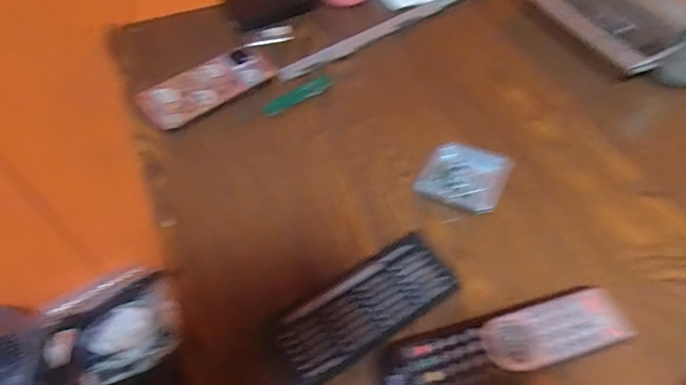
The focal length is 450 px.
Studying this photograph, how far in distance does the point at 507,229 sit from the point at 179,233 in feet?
0.98

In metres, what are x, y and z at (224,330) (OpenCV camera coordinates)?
(-0.093, 0.108, 0.350)

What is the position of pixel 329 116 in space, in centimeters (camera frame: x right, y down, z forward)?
(-1.5, -8.3, 49.0)

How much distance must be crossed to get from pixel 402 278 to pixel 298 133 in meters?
0.20

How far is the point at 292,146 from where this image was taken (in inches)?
18.74

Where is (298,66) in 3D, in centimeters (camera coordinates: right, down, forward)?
(-5.1, -14.5, 52.0)

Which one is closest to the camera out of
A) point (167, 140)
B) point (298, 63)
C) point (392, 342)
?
point (392, 342)

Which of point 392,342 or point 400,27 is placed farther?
point 400,27

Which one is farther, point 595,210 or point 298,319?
point 595,210

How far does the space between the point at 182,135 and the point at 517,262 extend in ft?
1.17

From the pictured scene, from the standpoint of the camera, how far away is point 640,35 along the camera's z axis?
513 mm

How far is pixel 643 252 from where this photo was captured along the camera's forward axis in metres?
0.40

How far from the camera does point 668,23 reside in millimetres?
498

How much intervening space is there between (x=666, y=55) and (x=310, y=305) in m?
0.45

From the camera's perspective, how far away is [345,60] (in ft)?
1.74

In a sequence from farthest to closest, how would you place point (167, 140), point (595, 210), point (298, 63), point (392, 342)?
point (298, 63), point (167, 140), point (595, 210), point (392, 342)

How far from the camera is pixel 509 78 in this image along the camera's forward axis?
520 mm

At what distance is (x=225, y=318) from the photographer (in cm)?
35.7

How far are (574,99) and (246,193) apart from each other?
0.38 meters

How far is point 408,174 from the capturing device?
441 mm

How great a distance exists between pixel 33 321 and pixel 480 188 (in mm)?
1012

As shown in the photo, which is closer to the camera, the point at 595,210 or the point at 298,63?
the point at 595,210

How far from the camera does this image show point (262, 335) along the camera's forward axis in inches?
13.57
